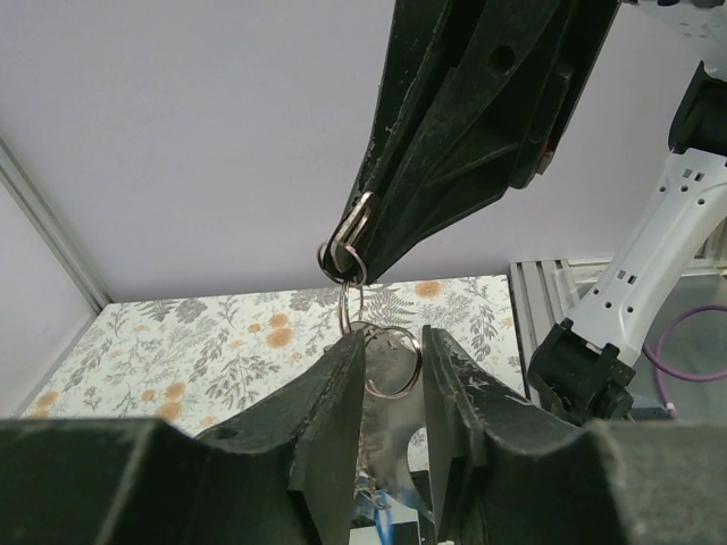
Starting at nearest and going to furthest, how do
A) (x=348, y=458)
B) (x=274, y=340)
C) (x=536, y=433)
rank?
(x=536, y=433) < (x=348, y=458) < (x=274, y=340)

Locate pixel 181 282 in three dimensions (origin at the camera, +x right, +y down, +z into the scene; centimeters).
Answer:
(-31.8, 1.7, 87.8)

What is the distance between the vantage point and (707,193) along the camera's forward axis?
0.389 metres

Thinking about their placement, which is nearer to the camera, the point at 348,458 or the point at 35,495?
the point at 35,495

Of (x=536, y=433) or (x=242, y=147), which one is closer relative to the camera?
(x=536, y=433)

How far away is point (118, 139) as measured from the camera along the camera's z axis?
72.0 centimetres

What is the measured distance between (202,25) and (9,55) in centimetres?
26.7

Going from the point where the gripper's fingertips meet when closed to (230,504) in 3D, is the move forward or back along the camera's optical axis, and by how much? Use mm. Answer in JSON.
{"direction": "back", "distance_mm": 103}

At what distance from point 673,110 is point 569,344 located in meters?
0.383

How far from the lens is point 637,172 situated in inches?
25.76

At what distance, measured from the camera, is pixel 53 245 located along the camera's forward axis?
32.89 inches

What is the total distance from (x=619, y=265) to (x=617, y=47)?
0.305m

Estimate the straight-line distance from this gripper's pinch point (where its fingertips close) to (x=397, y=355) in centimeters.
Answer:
0.6

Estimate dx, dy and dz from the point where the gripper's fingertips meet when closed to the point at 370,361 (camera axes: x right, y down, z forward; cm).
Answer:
(-0.6, 0.6, -0.2)

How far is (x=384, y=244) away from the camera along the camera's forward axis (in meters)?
0.154

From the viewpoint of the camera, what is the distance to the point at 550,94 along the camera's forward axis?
164 millimetres

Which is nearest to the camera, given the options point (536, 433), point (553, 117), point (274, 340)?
point (536, 433)

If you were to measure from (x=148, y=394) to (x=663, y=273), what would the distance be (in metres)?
0.658

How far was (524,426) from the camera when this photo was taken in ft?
0.239

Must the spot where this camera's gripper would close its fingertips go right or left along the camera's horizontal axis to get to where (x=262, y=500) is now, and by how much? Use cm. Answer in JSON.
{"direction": "left", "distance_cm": 1.9}

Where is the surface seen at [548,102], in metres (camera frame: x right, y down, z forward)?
(0.064, -0.059, 0.166)

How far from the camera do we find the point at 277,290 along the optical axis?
861 mm

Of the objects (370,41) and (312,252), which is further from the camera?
(312,252)

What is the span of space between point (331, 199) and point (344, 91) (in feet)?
0.537

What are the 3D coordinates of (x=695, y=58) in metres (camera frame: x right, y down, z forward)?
(0.400, -0.258, 0.557)

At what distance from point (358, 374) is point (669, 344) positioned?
60.3cm

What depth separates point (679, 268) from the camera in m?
0.404
